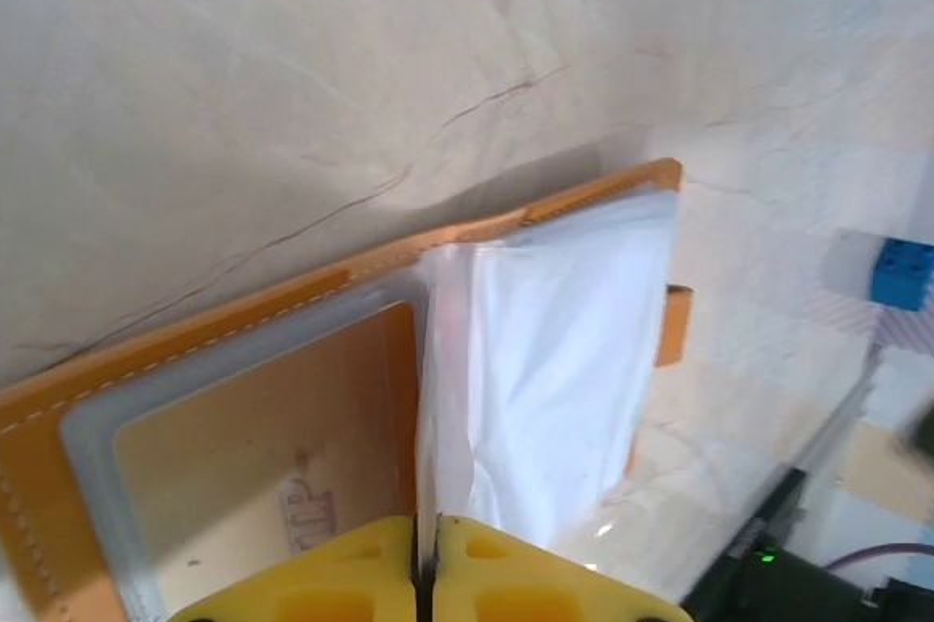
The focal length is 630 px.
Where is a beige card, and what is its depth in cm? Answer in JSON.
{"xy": [288, 455], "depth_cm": 10.5}
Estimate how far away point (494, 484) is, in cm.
14.4
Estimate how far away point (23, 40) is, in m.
0.07
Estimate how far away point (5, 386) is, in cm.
7.8
